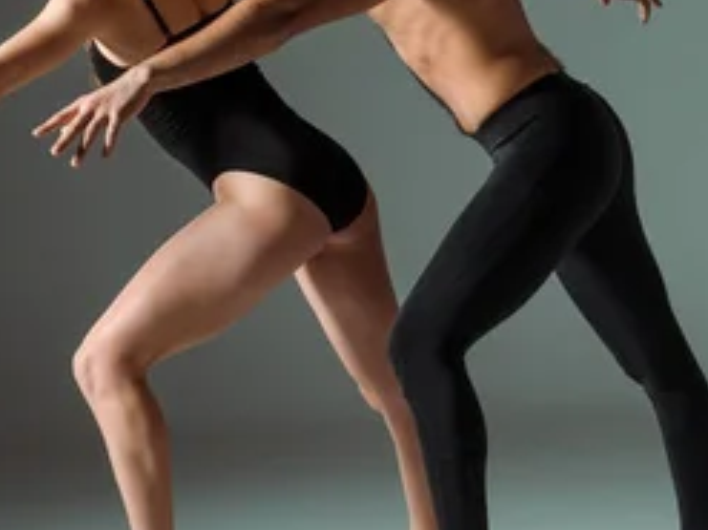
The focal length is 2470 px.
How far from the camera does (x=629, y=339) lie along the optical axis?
4.37 meters

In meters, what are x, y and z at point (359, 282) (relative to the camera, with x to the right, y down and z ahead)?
(0.01, 0.03, 4.36)

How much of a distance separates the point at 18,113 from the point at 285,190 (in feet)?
10.5

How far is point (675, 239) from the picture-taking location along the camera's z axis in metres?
7.29

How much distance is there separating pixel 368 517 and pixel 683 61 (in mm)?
2338

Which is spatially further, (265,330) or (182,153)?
(265,330)

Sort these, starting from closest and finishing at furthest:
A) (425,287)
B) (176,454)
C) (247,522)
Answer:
(425,287) < (247,522) < (176,454)

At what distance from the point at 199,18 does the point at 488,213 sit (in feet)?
1.98

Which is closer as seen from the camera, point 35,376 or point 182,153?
point 182,153

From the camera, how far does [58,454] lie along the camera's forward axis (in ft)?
21.2

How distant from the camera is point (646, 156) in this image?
288 inches

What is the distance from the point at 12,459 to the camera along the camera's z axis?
21.0ft

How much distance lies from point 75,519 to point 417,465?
1.33 metres

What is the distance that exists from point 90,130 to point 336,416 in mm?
3363

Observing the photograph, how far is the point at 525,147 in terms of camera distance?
161 inches

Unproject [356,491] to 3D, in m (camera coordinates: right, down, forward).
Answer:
(0.01, 0.53, 5.79)

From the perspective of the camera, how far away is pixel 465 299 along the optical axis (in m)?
3.99

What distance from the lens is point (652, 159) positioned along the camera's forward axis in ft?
23.9

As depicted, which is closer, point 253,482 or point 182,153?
point 182,153

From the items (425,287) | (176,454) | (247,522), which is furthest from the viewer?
(176,454)

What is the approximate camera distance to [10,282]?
23.6ft

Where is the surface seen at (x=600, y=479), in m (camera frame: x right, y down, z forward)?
(0.58, 0.50, 5.76)

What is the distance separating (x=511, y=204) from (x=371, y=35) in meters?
3.29
